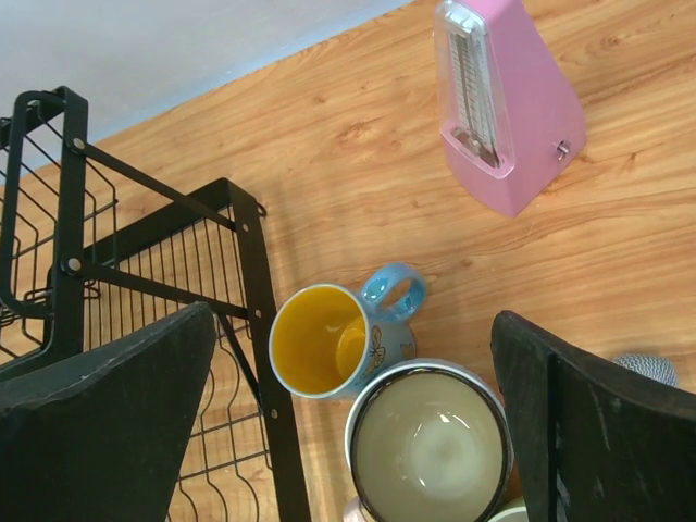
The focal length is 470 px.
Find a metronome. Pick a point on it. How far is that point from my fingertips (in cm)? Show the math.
Where the fingertips would meet: at (350, 315), depth ≈ 14.9 cm
Metronome: at (506, 103), depth ≈ 32.4 cm
Ahead = object depth − fingertip depth = 32.4 − 14.9 = 17.5 cm
Right of the fingertips ≈ 10.1 cm
Down from the fingertips ≈ -12.6 cm
Distance = √(ahead² + right² + down²) = √(17.5² + 10.1² + (-12.6)²) = 23.8 cm
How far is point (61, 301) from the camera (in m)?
0.28
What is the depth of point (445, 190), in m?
0.47
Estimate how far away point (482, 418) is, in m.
0.33
